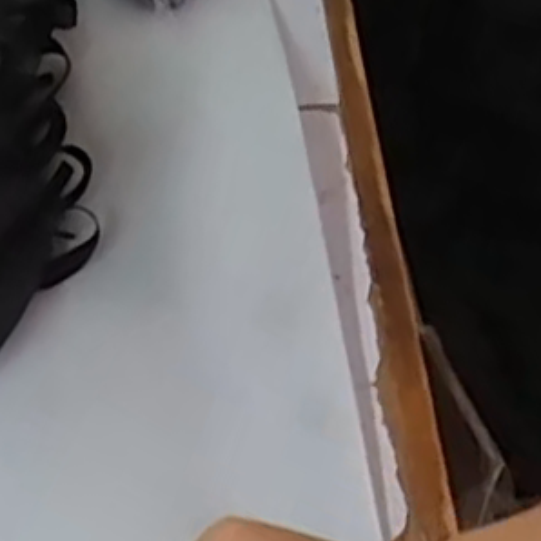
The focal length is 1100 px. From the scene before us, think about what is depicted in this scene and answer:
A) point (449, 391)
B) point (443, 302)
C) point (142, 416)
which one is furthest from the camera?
point (443, 302)

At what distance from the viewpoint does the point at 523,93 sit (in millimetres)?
942

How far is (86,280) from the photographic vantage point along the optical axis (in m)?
0.548

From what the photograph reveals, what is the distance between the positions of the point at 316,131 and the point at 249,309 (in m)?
0.130

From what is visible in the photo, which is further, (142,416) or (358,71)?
(358,71)

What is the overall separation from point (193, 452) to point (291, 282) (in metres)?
0.102

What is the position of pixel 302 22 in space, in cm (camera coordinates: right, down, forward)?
(2.0, -15.6, 68.9)

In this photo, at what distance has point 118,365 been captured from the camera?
53.8cm

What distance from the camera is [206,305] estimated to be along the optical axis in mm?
552

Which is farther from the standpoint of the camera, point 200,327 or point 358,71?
point 358,71

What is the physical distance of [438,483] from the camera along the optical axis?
20.50 inches

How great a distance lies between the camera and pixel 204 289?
21.90 inches

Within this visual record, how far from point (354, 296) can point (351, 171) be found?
8.5 cm

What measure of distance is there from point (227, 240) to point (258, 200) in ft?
0.094

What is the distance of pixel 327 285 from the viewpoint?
0.568 meters

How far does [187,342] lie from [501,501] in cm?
27.6

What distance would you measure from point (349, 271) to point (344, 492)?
0.122m

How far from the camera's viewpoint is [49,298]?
547 millimetres

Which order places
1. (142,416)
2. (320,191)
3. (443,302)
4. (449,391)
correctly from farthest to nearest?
(443,302), (449,391), (320,191), (142,416)

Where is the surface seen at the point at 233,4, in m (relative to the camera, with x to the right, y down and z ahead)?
(-0.023, -0.164, 0.672)

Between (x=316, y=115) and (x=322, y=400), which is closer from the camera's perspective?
(x=322, y=400)

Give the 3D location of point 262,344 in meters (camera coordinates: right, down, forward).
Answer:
(-0.004, 0.036, 0.546)

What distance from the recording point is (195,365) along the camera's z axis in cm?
54.1
